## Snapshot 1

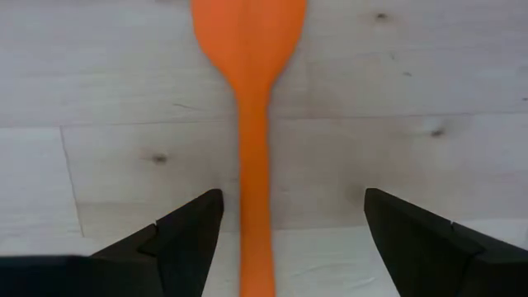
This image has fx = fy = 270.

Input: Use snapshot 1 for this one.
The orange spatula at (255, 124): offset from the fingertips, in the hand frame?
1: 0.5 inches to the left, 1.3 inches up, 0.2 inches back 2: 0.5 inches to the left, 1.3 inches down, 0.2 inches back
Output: 1
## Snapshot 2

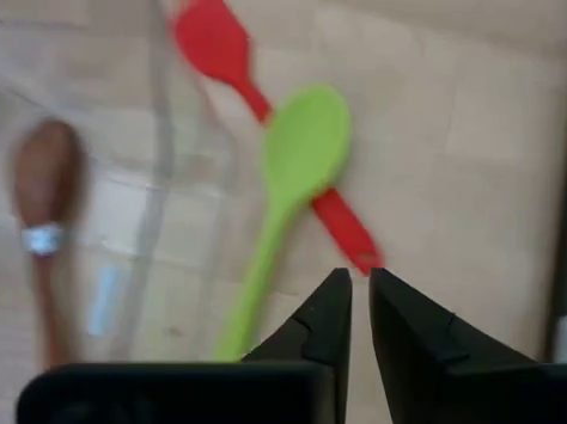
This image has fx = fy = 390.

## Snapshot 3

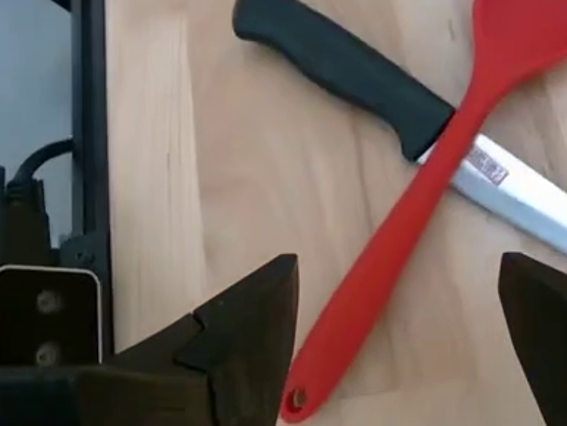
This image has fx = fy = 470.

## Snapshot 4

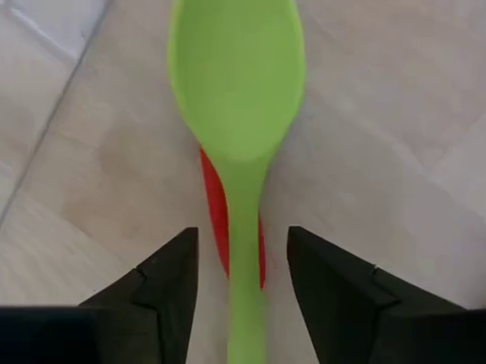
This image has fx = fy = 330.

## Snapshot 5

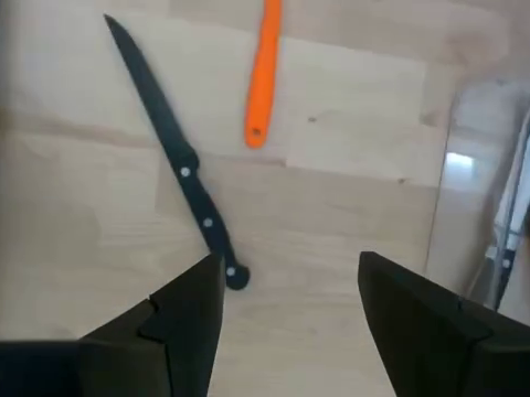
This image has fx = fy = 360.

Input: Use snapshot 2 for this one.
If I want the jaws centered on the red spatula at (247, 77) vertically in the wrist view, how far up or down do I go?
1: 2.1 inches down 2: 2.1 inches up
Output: 2
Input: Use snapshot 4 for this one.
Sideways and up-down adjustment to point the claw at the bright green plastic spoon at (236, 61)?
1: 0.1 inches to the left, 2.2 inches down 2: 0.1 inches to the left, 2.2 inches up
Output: 2
